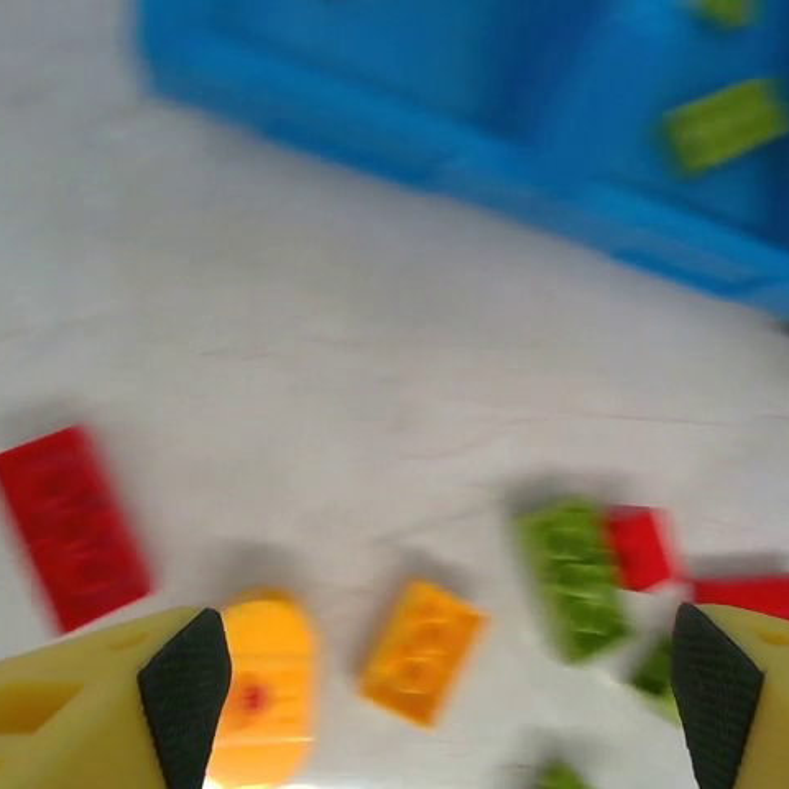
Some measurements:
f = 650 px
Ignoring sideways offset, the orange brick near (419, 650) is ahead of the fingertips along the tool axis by 109 mm.
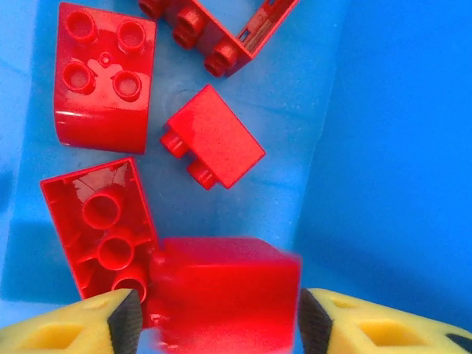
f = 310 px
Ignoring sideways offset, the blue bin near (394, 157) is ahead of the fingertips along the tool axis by 28 mm.
